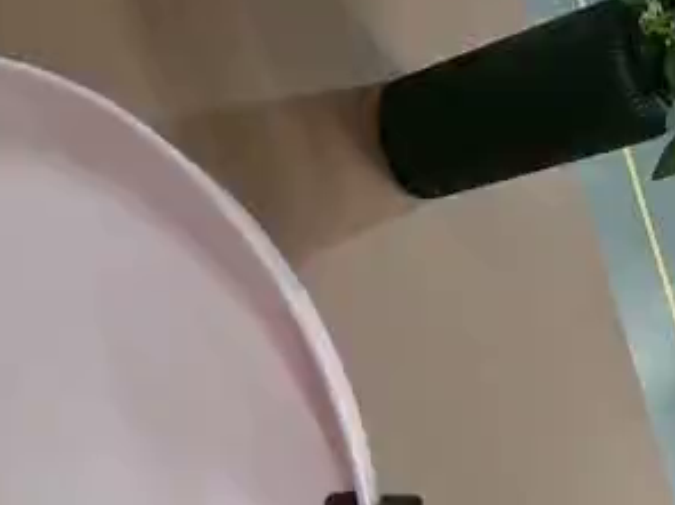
Physically, the black vase at pixel (570, 90) is about 202 mm in length.
A gripper closing on the black vase at pixel (570, 90) needs an opening of about 88 mm.
The camera is separated from the black vase at pixel (570, 90) by 555 mm.
